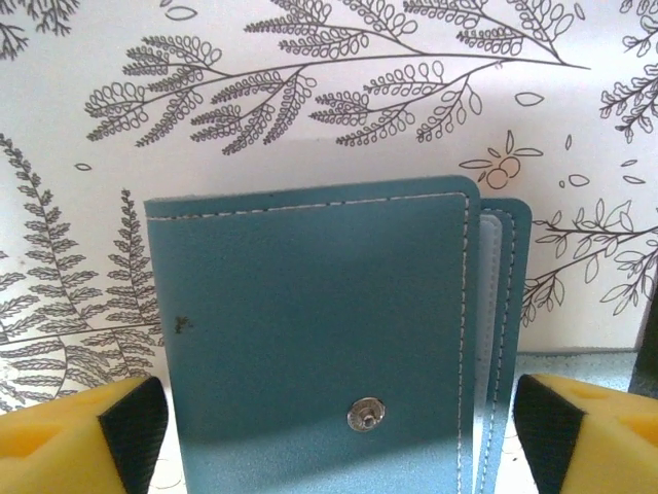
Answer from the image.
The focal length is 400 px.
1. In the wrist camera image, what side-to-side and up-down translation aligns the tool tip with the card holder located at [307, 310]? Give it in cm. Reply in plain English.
0.7 cm left and 2.5 cm up, roughly.
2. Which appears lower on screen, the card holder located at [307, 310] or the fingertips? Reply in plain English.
The fingertips are lower in the image.
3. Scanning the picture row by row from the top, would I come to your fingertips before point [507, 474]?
Yes.
